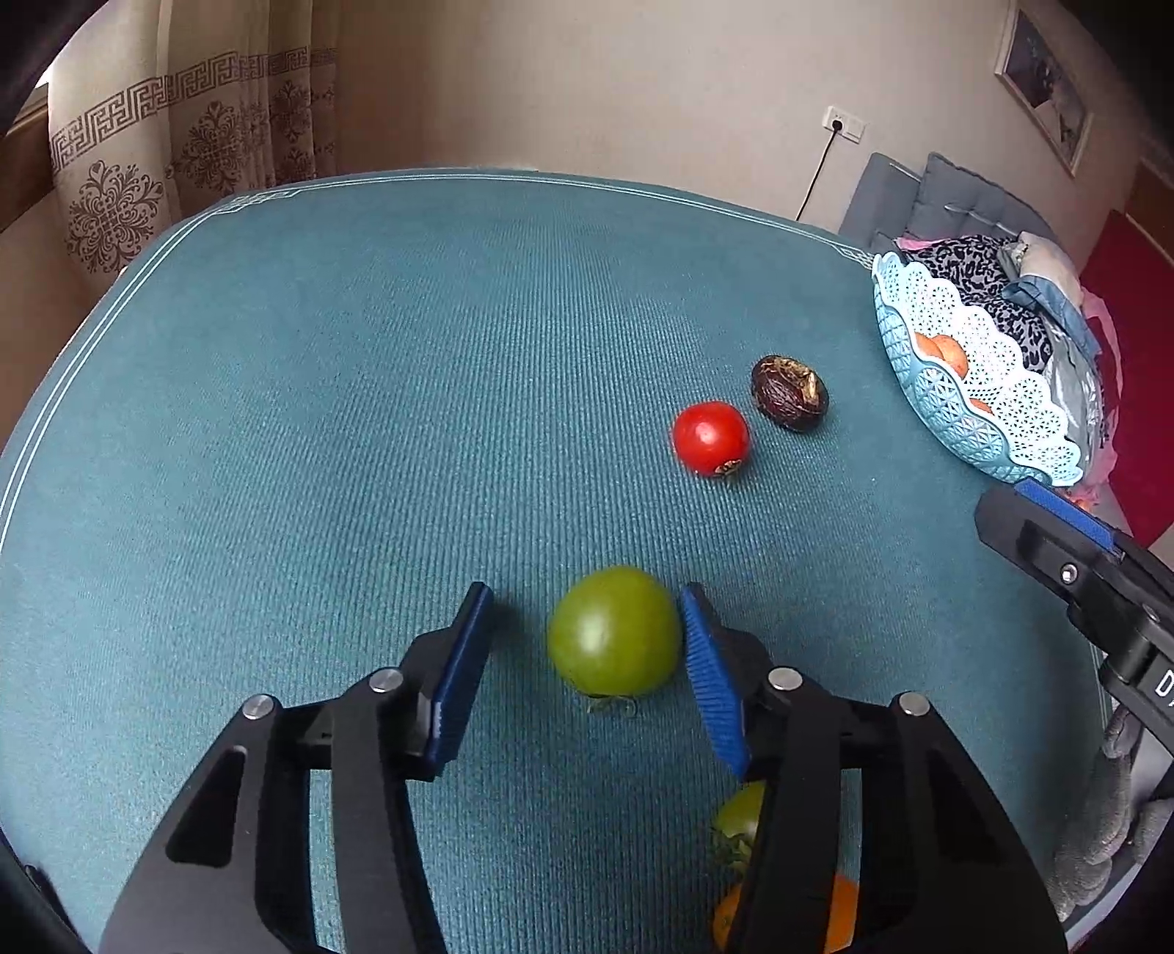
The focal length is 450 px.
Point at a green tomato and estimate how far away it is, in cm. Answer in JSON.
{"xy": [613, 634], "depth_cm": 10.2}
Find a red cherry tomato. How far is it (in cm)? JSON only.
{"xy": [711, 435], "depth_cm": 15.8}
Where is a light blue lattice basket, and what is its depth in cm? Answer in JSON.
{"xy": [910, 303], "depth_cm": 27.6}
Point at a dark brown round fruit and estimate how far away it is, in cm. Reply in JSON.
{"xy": [789, 392], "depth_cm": 18.5}
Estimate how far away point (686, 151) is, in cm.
108.5
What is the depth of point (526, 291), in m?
0.22
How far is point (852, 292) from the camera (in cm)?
33.1
